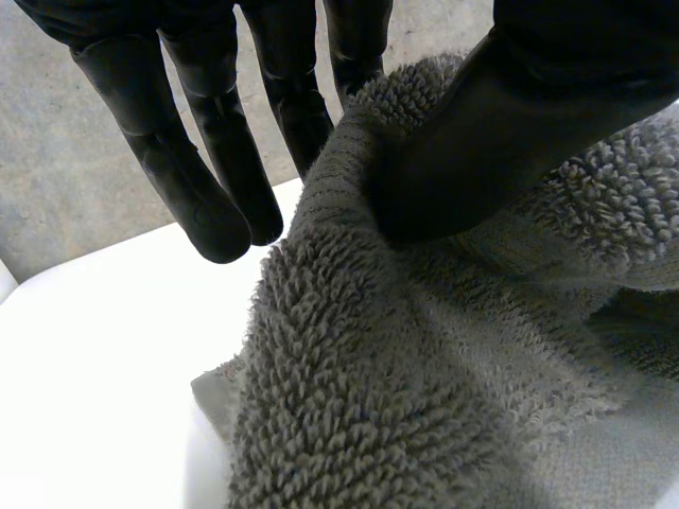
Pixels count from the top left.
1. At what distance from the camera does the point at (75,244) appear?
About 0.628 meters
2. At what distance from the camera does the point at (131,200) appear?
About 0.634 meters
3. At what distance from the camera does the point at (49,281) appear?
About 0.572 meters
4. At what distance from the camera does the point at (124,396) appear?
About 0.308 meters
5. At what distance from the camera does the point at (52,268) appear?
About 0.622 meters
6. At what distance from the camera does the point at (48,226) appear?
About 0.608 meters
